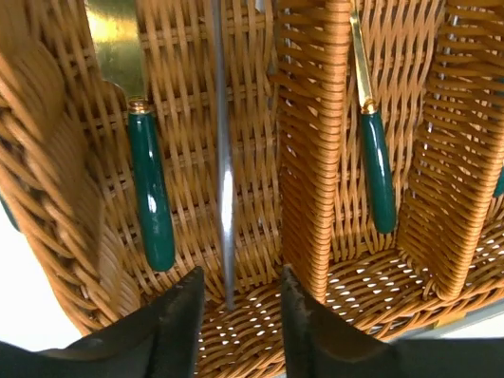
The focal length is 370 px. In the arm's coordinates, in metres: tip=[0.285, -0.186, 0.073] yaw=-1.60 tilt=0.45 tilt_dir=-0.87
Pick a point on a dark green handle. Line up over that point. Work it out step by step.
Dark green handle: at (153, 201)
Going straight down, the gripper lands at: (208, 208)
Gap right in the picture: about -0.027 m
Gap up in the picture: about 0.016 m
Picture right, in the arm's axes = (cos(yaw), sin(yaw)) = (cos(-1.60), sin(-1.60)) = (-0.029, -1.000)
Picture up, in the arm's axes = (-sin(yaw), cos(yaw)) = (1.000, -0.029)
Move = gap right * picture right + gap up * picture up = -0.027 * (-0.029, -1.000) + 0.016 * (1.000, -0.029) = (0.017, 0.027) m
Target = tip + move = (0.285, -0.186) + (0.017, 0.027) = (0.302, -0.159) m
Length of the move = sqrt(0.017^2 + 0.027^2) = 0.032 m
Already lined up (within 0.02 m)? 0.032 >= 0.02, so no
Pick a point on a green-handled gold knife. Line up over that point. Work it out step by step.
Green-handled gold knife: at (113, 18)
Going straight down, the gripper lands at: (208, 208)
Gap right in the picture: about -0.031 m
Gap up in the picture: about 0.087 m
Picture right, in the arm's axes = (cos(yaw), sin(yaw)) = (cos(-1.60), sin(-1.60)) = (-0.029, -1.000)
Picture up, in the arm's axes = (-sin(yaw), cos(yaw)) = (1.000, -0.029)
Move = gap right * picture right + gap up * picture up = -0.031 * (-0.029, -1.000) + 0.087 * (1.000, -0.029) = (0.088, 0.028) m
Target = tip + move = (0.285, -0.186) + (0.088, 0.028) = (0.373, -0.158) m
Length of the move = sqrt(0.088^2 + 0.028^2) = 0.092 m
Already lined up (within 0.02 m)? 0.092 >= 0.02, so no
